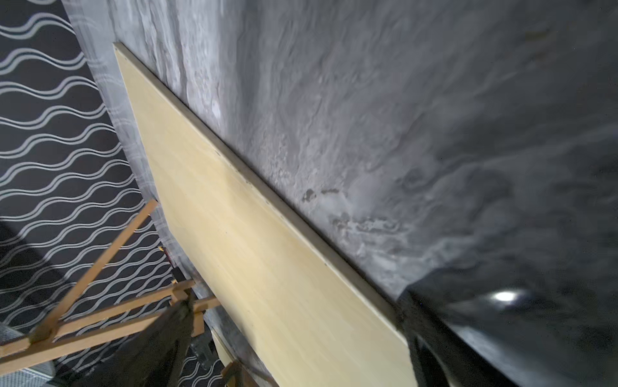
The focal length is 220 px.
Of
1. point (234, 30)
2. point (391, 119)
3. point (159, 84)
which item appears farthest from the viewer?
point (159, 84)

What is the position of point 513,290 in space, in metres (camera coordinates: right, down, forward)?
(0.062, 0.027, 0.063)

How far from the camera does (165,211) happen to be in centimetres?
33.4

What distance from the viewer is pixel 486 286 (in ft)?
0.221

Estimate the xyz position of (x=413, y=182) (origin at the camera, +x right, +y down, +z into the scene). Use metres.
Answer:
(0.037, -0.002, 0.070)

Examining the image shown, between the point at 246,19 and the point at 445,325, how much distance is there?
128 millimetres

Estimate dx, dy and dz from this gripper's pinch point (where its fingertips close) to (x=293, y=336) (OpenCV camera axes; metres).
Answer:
(-0.005, 0.064, 0.086)

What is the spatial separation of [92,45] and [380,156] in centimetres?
33.6

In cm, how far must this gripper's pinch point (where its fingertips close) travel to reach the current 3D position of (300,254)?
3.1

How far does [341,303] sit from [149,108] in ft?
0.702

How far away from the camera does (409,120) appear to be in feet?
0.208

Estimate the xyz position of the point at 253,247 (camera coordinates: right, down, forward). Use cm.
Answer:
(-3.5, 4.1, 16.5)

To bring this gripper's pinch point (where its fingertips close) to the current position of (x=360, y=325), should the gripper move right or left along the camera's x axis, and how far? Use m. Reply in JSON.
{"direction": "right", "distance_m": 0.030}

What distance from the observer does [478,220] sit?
0.202 feet

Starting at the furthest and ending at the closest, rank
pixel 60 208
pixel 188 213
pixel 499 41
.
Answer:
1. pixel 60 208
2. pixel 188 213
3. pixel 499 41

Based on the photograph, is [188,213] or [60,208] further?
[60,208]

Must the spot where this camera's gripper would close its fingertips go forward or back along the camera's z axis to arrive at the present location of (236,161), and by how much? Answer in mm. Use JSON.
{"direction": "forward", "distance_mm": 40}

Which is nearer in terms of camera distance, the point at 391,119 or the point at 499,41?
the point at 499,41

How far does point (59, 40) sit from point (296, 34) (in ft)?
1.588

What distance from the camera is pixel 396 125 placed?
0.218 ft

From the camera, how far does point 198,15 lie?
4.15 inches

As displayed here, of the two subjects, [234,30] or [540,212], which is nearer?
[540,212]

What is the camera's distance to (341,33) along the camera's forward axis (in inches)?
2.61

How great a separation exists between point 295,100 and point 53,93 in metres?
0.515

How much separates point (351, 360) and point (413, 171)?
0.392 feet

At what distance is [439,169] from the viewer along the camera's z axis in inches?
2.49

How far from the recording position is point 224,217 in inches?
7.11
